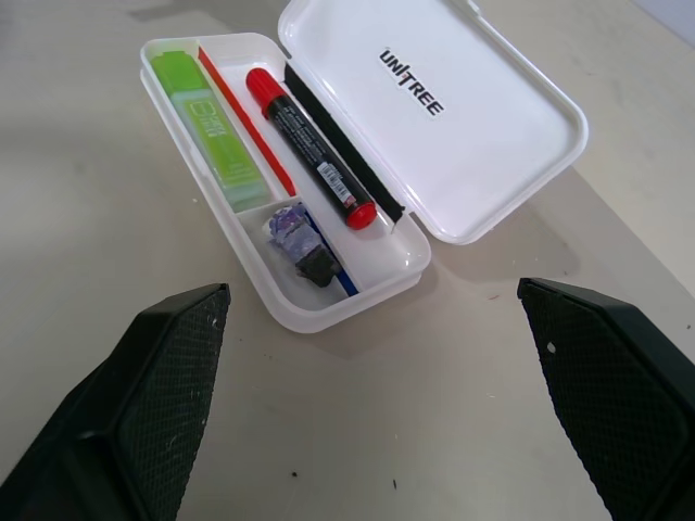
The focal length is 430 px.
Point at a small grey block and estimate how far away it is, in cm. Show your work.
Location: (301, 240)
Opposite edges: (279, 211), (324, 286)
Size in pixels = √((324 − 279)² + (286 − 211)²) = 87 px
Real size ≈ 4.2 cm
Depth = focal length × real size ÷ size in pixels = 430 × 4.2 ÷ 87 = 20.8 cm
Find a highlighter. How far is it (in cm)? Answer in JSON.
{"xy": [209, 114], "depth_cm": 22.2}
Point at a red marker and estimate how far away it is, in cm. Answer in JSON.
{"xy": [313, 148], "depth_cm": 23.7}
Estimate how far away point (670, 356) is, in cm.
6.3
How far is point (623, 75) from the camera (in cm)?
43.5
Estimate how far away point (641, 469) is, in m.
0.06
